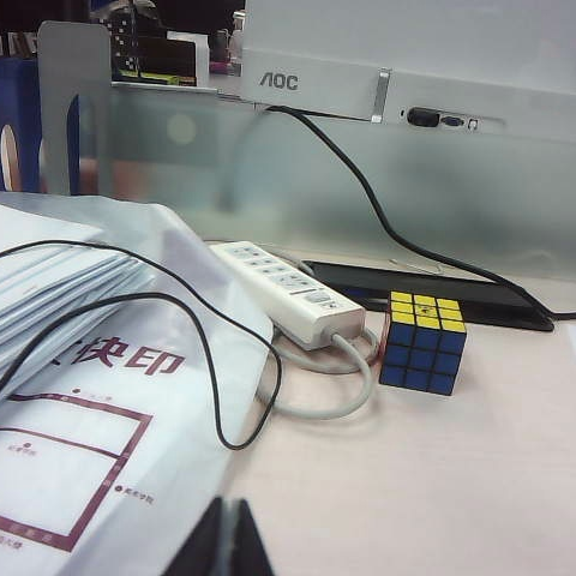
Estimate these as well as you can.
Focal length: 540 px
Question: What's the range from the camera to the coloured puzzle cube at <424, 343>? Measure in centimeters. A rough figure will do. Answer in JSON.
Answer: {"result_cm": 42}

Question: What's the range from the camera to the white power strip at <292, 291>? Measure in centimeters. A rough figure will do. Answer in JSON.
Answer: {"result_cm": 48}

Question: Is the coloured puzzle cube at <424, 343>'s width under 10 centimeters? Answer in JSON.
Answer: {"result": true}

